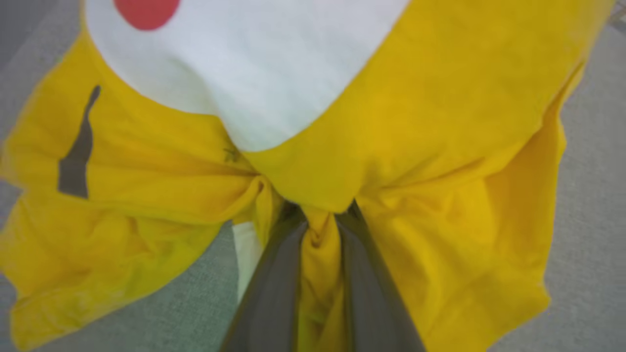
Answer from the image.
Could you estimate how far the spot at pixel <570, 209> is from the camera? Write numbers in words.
five inches
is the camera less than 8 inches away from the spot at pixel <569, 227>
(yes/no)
yes
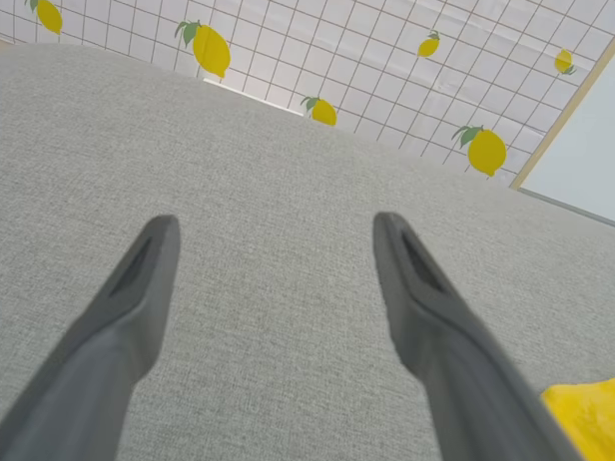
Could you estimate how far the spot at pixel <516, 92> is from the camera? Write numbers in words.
thirty-six inches
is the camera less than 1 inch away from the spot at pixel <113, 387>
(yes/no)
no
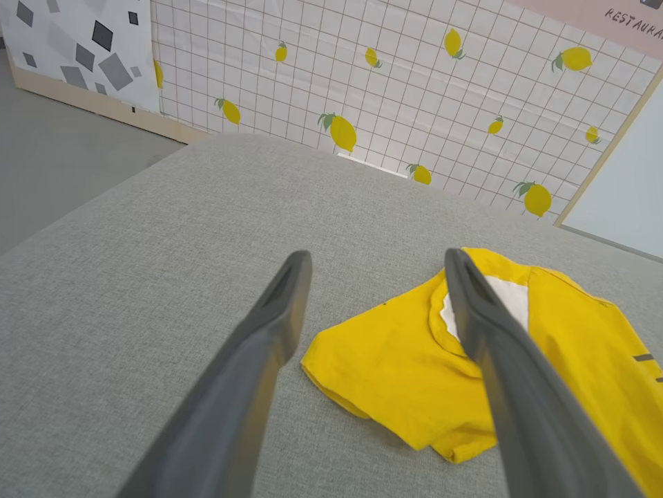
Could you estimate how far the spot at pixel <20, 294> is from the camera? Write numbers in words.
nine inches
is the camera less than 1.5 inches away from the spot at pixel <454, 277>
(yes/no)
no
